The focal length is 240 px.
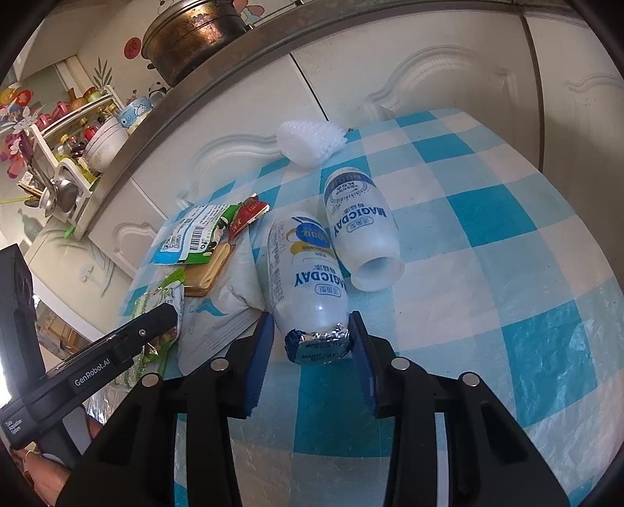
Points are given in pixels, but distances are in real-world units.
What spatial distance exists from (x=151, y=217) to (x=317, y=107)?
45.2 cm

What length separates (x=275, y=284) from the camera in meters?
0.121

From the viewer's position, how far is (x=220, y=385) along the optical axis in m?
0.068

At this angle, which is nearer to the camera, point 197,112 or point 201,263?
point 201,263

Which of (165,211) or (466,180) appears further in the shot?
(165,211)

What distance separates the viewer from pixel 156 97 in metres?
0.511

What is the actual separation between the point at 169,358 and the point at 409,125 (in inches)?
15.31

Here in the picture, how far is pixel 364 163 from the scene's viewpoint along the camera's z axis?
0.246 m

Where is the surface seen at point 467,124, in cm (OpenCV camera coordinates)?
(18.9, -16.5, 21.8)

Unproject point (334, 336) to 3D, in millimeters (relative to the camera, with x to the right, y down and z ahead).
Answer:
(9, 34, 100)

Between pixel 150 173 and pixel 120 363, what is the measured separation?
433 mm

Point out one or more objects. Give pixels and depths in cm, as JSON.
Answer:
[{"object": "white Magicday bottle", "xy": [307, 281], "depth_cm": 11.2}]

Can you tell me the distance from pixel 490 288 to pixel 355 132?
0.297m

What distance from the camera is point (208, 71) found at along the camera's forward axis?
23.9cm

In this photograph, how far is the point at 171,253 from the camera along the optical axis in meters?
0.222

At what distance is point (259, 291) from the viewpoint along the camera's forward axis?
0.168 m

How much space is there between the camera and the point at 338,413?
0.344 feet

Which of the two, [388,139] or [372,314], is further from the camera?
[388,139]
